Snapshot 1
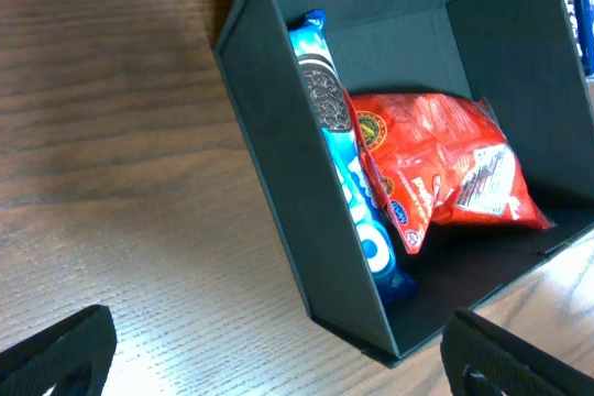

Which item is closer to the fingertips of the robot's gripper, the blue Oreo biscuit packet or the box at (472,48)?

the blue Oreo biscuit packet

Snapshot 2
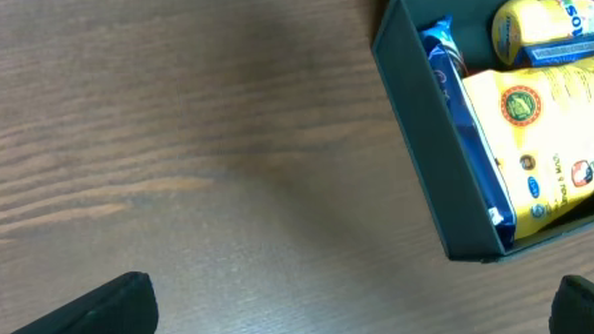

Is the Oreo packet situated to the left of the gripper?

no

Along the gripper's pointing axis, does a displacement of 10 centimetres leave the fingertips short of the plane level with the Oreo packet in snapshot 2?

yes

